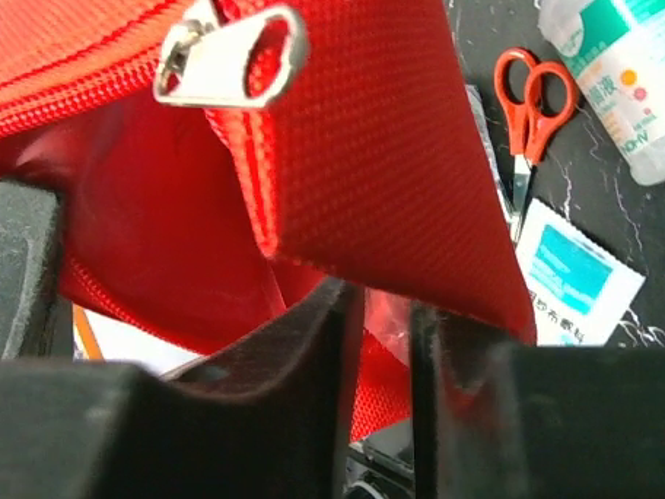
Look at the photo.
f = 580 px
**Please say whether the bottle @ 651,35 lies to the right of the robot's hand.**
yes

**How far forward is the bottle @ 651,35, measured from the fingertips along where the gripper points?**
Close to 2.1 in.

